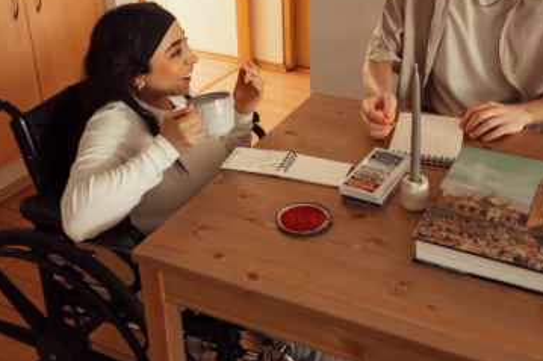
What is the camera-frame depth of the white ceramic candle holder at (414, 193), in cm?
113.5
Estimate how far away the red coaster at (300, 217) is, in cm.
111.1
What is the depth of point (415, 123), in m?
1.051
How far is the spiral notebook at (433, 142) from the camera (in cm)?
138.7
